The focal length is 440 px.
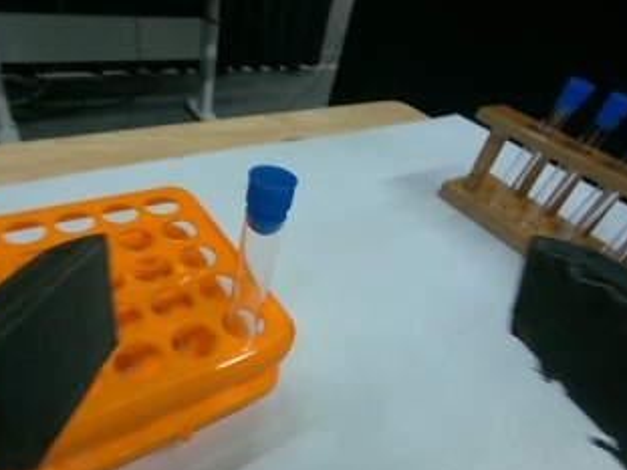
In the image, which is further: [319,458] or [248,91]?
[248,91]

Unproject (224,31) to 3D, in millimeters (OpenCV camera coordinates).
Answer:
(-439, -1005, 2122)

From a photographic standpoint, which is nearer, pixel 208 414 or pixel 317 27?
pixel 208 414

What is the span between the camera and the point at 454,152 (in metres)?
0.502

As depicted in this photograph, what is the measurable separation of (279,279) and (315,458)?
112mm

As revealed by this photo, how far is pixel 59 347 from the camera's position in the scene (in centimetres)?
6.5

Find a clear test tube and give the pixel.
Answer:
[261,261]

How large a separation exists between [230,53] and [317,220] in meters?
2.137

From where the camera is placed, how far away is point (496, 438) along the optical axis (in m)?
0.225

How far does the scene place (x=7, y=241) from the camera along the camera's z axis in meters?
0.189

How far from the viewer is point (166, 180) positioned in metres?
0.333

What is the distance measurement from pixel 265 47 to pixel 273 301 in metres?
2.386

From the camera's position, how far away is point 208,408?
0.176m

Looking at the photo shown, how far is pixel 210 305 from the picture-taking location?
0.185 metres

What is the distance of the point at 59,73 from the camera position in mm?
1804

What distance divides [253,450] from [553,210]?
0.331 meters

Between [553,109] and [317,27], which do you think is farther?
[317,27]

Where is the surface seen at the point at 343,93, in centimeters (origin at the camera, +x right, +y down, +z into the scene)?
(10.3, -49.8, 156.2)
